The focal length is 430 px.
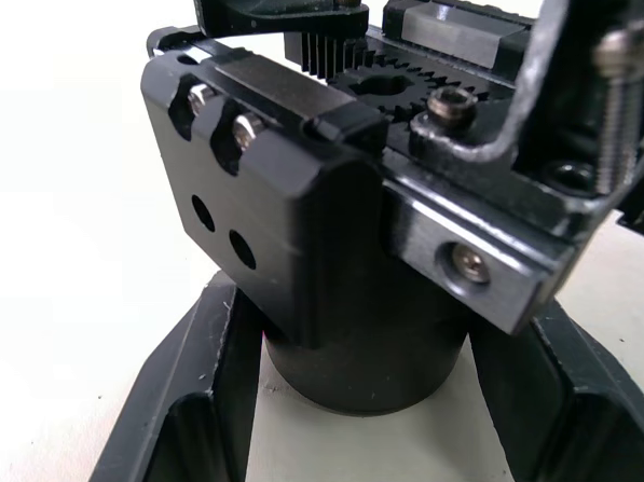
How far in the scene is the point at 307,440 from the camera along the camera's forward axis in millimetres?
86

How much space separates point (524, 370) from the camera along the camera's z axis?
0.07m

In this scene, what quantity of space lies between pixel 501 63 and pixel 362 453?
0.07m

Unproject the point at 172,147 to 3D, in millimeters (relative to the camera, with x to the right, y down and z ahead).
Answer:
(-23, -14, 64)

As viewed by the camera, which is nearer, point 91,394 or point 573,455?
point 573,455

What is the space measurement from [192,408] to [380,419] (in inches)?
1.77

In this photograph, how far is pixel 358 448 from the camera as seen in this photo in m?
0.08

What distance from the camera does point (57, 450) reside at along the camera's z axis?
3.27 inches

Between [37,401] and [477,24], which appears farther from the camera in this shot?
[37,401]

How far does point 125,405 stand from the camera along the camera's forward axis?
5.8cm

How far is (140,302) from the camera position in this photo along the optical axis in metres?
0.11

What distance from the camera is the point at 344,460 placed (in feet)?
0.27

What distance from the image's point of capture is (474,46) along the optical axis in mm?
64

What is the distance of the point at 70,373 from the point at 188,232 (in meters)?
0.05

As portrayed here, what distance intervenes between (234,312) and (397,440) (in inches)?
1.73

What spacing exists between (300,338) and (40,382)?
0.07m

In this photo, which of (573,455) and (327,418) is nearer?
(573,455)

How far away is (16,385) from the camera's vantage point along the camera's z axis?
0.09 meters

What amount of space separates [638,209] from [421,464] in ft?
0.19

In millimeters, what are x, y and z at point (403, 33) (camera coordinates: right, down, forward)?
(14, -35, 70)

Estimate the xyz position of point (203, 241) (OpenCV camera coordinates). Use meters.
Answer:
(-0.019, 0.000, 0.069)
